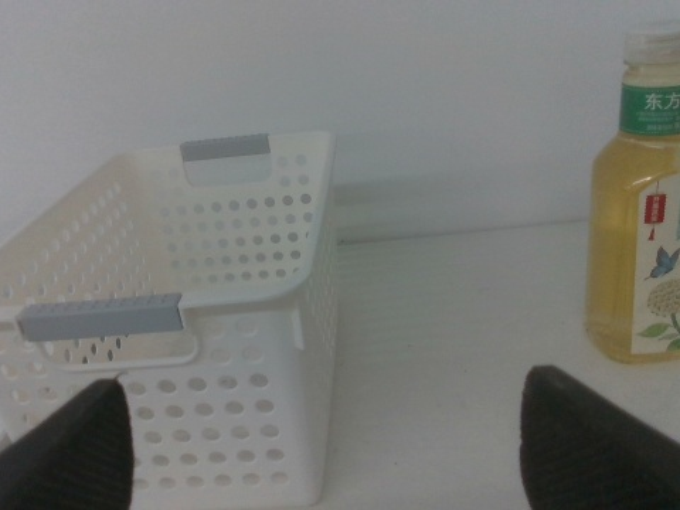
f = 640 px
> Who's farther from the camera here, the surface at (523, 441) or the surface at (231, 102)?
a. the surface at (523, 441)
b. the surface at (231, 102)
b
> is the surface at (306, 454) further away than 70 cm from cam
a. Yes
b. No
b
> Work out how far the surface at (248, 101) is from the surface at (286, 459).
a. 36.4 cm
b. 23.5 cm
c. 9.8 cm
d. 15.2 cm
a
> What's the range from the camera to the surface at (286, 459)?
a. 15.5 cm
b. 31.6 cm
b
